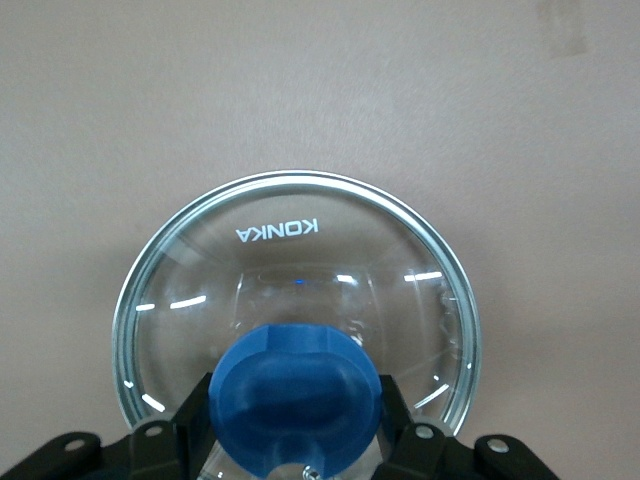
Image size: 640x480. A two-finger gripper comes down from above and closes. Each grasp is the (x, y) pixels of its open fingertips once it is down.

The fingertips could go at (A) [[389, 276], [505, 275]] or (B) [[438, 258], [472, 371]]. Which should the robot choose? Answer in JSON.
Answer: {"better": "A", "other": "too_narrow"}

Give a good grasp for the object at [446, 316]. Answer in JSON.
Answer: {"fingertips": [[419, 281], [466, 257]]}

